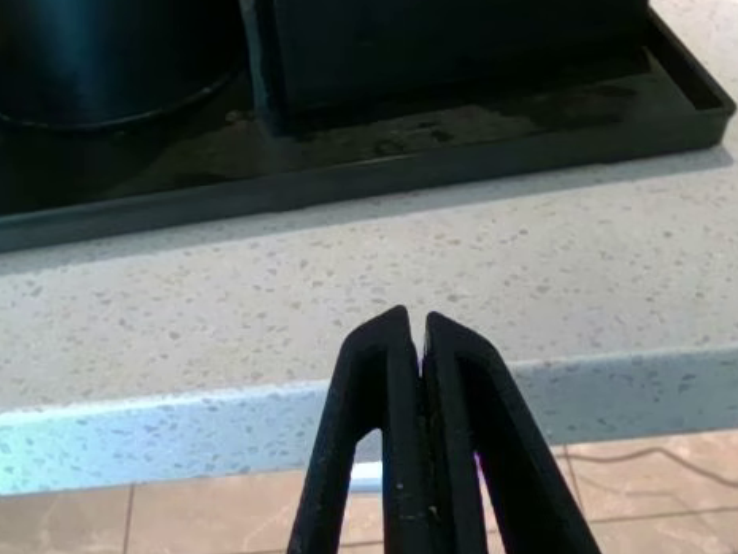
Determine the distance from pixel column 370, row 262 to pixel column 153, row 227. Measure in cm. Return JSON.

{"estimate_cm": 9.0}

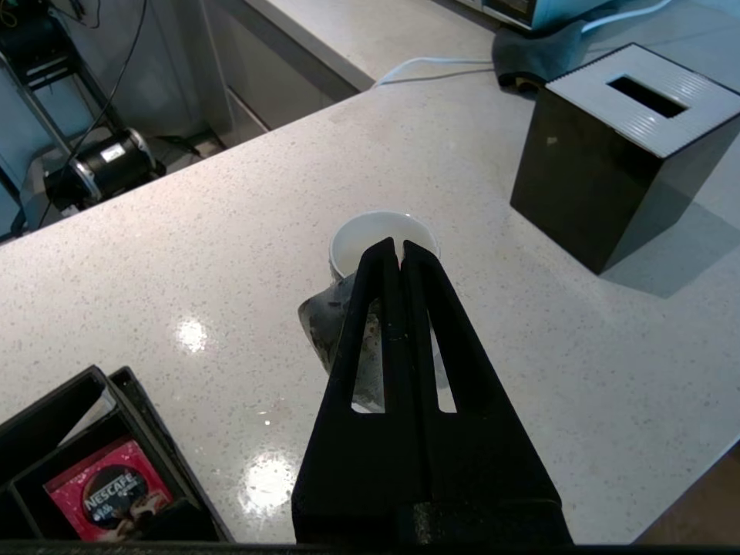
Determine the distance from pixel column 332, row 188 to pixel column 208, row 307. Measure in cm. Return JSON.

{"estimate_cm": 20.8}

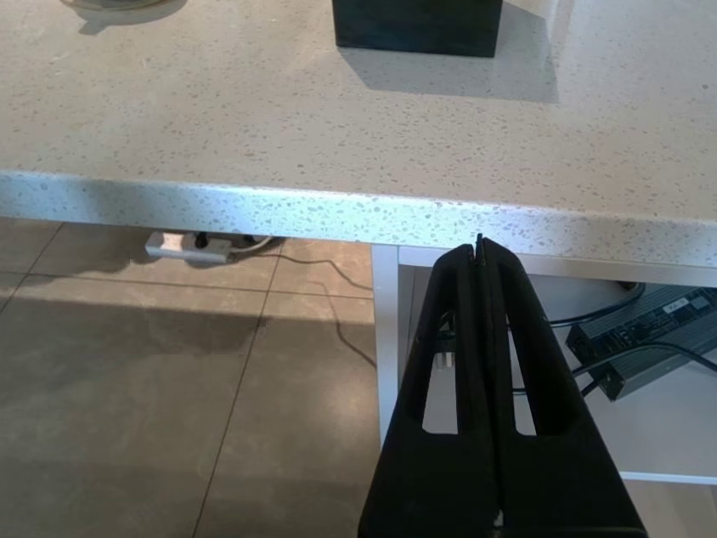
Determine the distance from pixel column 232, row 462 to pixel column 25, row 87. Measure in cm. Return JSON.

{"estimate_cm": 100.4}

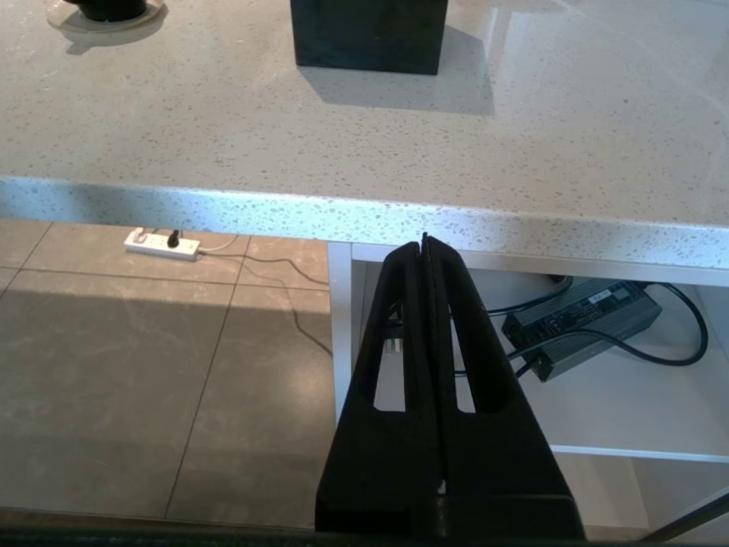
Determine the distance from pixel column 307, row 479 to pixel column 511, row 210. Measure in cm. Return JSON.

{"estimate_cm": 92.7}

